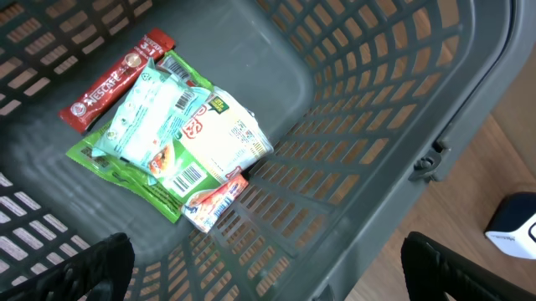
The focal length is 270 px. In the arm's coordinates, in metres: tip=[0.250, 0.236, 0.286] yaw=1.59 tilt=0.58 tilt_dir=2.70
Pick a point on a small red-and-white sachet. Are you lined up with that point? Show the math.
Small red-and-white sachet: pixel (213, 200)
Where the gripper would land: (214, 193)
Gap right in the picture ≈ 0.002 m
Gap up in the picture ≈ -0.009 m
Picture right, in the arm's axes = (cos(yaw), sin(yaw)) = (cos(1.59), sin(1.59)) = (-0.019, 1.000)
Picture up, in the arm's axes = (-sin(yaw), cos(yaw)) = (-1.000, -0.019)
Move = gap right × picture right + gap up × picture up = 0.002 × (-0.019, 1.000) + (-0.009) × (-1.000, -0.019) = (0.009, 0.002) m
Goal = tip + move = (0.250, 0.236) + (0.009, 0.002) = (0.259, 0.238) m
Distance to move = √(0.009² + 0.002²) = 0.009 m
Lined up (within 0.02 m)? 0.009 < 0.02, so yes
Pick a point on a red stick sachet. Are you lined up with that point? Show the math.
Red stick sachet: pixel (114, 84)
Where the gripper would land: (214, 193)
Gap right in the picture ≈ -0.113 m
Gap up in the picture ≈ 0.123 m
Picture right, in the arm's axes = (cos(yaw), sin(yaw)) = (cos(1.59), sin(1.59)) = (-0.019, 1.000)
Picture up, in the arm's axes = (-sin(yaw), cos(yaw)) = (-1.000, -0.019)
Move = gap right × picture right + gap up × picture up = -0.113 × (-0.019, 1.000) + 0.123 × (-1.000, -0.019) = (-0.121, -0.115) m
Goal = tip + move = (0.250, 0.236) + (-0.121, -0.115) = (0.129, 0.121) m
Distance to move = √((-0.121)² + (-0.115)²) = 0.167 m
Lined up (within 0.02 m)? 0.167 ≥ 0.02, so no
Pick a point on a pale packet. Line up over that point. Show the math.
Pale packet: pixel (152, 117)
Where the gripper would land: (214, 193)
Gap right in the picture ≈ -0.066 m
Gap up in the picture ≈ 0.080 m
Picture right, in the arm's axes = (cos(yaw), sin(yaw)) = (cos(1.59), sin(1.59)) = (-0.019, 1.000)
Picture up, in the arm's axes = (-sin(yaw), cos(yaw)) = (-1.000, -0.019)
Move = gap right × picture right + gap up × picture up = -0.066 × (-0.019, 1.000) + 0.080 × (-1.000, -0.019) = (-0.079, -0.068) m
Goal = tip + move = (0.250, 0.236) + (-0.079, -0.068) = (0.171, 0.168) m
Distance to move = √((-0.079)² + (-0.068)²) = 0.104 m
Lined up before moving (within 0.02 m)? 0.104 ≥ 0.02, so no
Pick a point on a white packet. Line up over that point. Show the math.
White packet: pixel (230, 133)
Where the gripper would land: (214, 193)
Gap right in the picture ≈ 0.012 m
Gap up in the picture ≈ 0.060 m
Picture right, in the arm's axes = (cos(yaw), sin(yaw)) = (cos(1.59), sin(1.59)) = (-0.019, 1.000)
Picture up, in the arm's axes = (-sin(yaw), cos(yaw)) = (-1.000, -0.019)
Move = gap right × picture right + gap up × picture up = 0.012 × (-0.019, 1.000) + 0.060 × (-1.000, -0.019) = (-0.060, 0.011) m
Goal = tip + move = (0.250, 0.236) + (-0.060, 0.011) = (0.190, 0.247) m
Distance to move = √((-0.060)² + 0.011²) = 0.061 m
Lined up before moving (within 0.02 m)? 0.061 ≥ 0.02, so no
